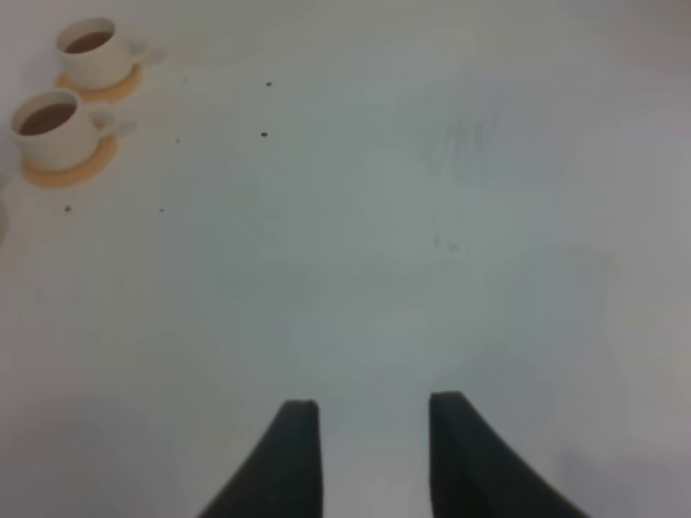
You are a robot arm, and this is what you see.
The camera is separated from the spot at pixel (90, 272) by 31.8 cm.
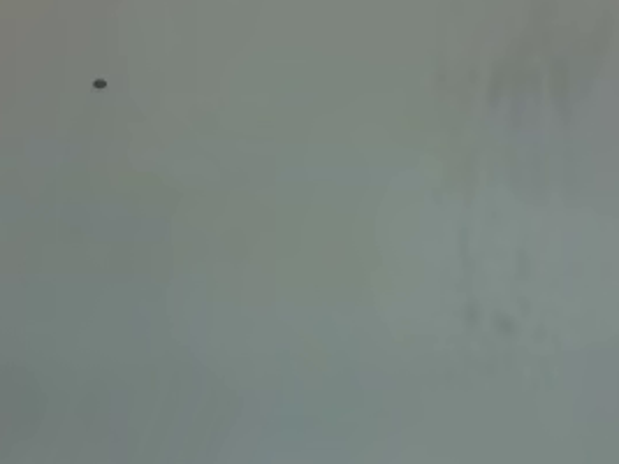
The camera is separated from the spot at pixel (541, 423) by 30.1 cm.
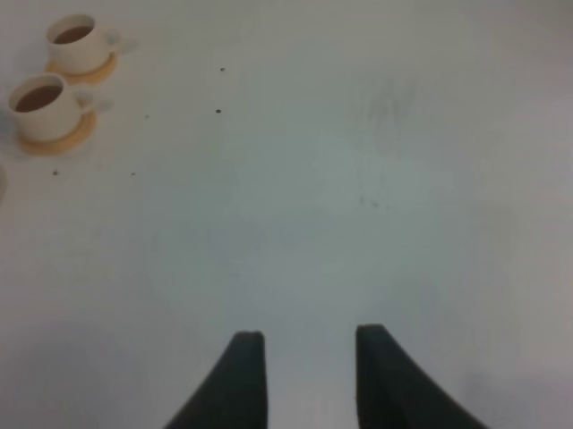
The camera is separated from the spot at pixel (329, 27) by 43.1 cm.
